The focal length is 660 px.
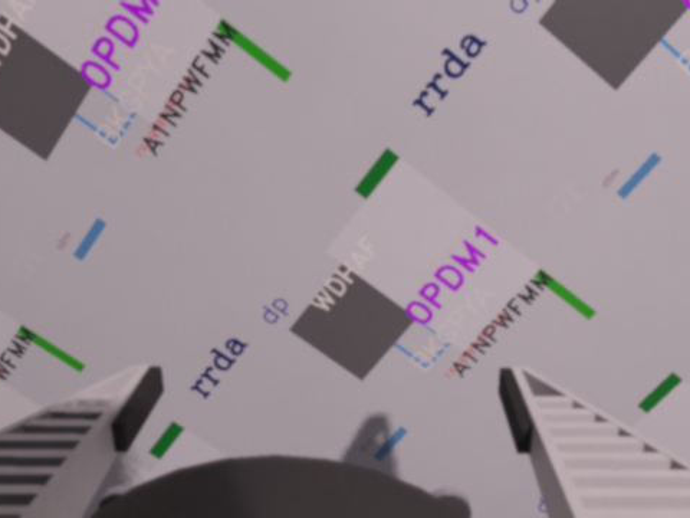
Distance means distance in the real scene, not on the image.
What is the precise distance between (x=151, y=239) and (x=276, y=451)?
3.06 inches

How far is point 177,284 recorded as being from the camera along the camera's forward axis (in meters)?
0.195

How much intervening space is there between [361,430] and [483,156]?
94 mm

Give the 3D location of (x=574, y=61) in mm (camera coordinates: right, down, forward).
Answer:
(59, -51, 167)

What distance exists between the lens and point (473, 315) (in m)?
0.192

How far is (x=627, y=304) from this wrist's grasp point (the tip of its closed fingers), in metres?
0.103

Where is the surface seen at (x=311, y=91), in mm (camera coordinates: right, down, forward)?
(-9, -44, 174)

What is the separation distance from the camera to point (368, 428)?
0.207 meters

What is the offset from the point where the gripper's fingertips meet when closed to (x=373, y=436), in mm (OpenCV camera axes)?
(12, 32, 77)

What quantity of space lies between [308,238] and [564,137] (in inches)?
2.97

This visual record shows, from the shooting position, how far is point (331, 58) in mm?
171

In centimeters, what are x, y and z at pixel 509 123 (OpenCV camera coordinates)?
(4.4, -3.6, 17.3)

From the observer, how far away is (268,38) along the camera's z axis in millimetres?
171

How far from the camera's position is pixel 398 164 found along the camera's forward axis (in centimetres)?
17.9

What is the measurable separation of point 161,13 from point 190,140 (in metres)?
0.033

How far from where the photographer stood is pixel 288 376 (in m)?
0.203

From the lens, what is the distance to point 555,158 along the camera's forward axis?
0.175m

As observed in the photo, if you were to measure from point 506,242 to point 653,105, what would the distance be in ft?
0.172

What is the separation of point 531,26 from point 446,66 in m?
0.023

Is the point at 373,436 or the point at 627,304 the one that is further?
the point at 373,436

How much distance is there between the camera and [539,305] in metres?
0.189
